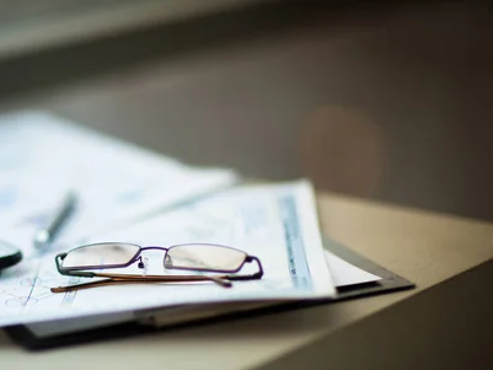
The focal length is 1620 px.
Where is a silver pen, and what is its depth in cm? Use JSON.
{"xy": [57, 223], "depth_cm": 119.5}
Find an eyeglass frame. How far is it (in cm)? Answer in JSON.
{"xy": [156, 278], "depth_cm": 104.7}
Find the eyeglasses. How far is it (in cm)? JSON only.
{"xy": [170, 262], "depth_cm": 106.4}
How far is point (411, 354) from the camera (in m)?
1.073
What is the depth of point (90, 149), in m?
1.382
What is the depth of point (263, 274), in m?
1.044
